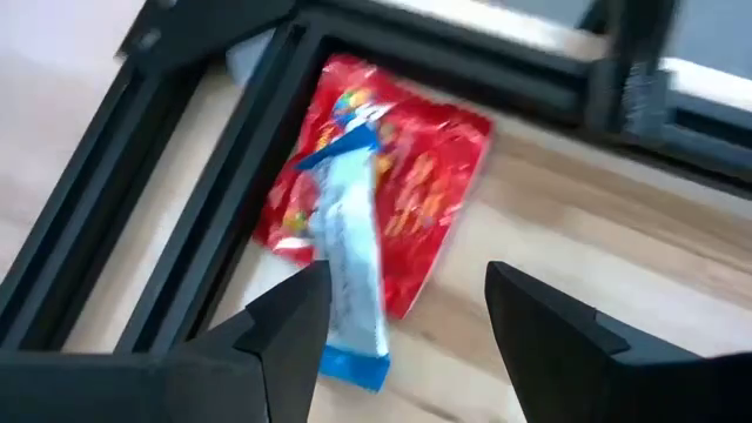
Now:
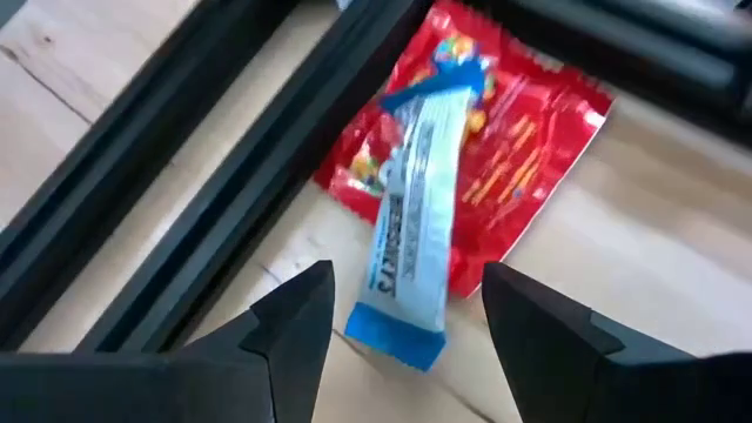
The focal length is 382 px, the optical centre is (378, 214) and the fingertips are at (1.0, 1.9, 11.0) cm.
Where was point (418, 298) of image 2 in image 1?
[360, 329]
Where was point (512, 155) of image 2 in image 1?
[420, 187]
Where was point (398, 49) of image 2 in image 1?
[304, 109]
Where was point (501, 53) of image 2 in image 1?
[392, 99]
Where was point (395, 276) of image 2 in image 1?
[338, 314]
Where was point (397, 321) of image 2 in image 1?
[344, 351]
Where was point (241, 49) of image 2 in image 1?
[161, 123]
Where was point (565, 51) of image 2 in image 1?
[446, 84]
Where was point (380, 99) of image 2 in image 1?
[295, 160]
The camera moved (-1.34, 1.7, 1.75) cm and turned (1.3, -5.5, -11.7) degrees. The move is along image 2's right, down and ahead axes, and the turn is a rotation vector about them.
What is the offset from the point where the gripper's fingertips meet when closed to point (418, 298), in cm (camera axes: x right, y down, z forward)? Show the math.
Same point in image 1: (360, 329)
Lens distortion: small
With the camera's turn undone = (360, 329) rotated by (-1.3, 5.5, 11.7) degrees = (373, 336)
Parallax in x = 373 - 418 = -45 px
Pixels from centre = 373 - 378 = -5 px
Depth = (focal length · move right - pixels from centre · move ahead) / parallax = (382 · (-1.34) - (-5) · 1.75) / (-45) = (-511.88 - (-8.75)) / (-45) = -503.13 / (-45) = 11.2 cm
Right of the camera = (x - centre x) · depth / focal length = (418 - 378) · 11.2 / 382 = 1.2 cm
Down from the camera = (y - centre y) · depth / focal length = (298 - 214) · 11.2 / 382 = 2.5 cm
From the fingertips = (right, down, depth) - fingertips = (1.2, 2.5, 11.2) - (1.0, 1.9, 11.0) = (0.2, 0.6, 0.2) cm
Is that point where the fingertips would close? yes
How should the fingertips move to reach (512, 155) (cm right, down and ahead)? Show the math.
Same point in image 1: (420, 187)
Lens distortion: small
With the camera's turn undone = (420, 187) rotated by (-1.3, 5.5, 11.7) degrees = (461, 208)
Parallax in y = 208 - 155 = 53 px
Pixels from centre = 208 - 214 = -6 px
Depth = (focal length · move down - pixels from centre · move ahead) / parallax = (382 · 1.7 - (-6) · 1.75) / 53 = (649.4 - (-10.5)) / 53 = 659.9 / 53 = 12.5 cm
Right of the camera = (x - centre x) · depth / focal length = (512 - 378) · 12.5 / 382 = 4.4 cm
Down from the camera = (y - centre y) · depth / focal length = (155 - 214) · 12.5 / 382 = -1.9 cm
From the fingertips = (right, down, depth) - fingertips = (4.4, -1.9, 12.5) - (1.0, 1.9, 11.0) = (3.4, -3.8, 1.5) cm
Is that point where the fingertips would close? no
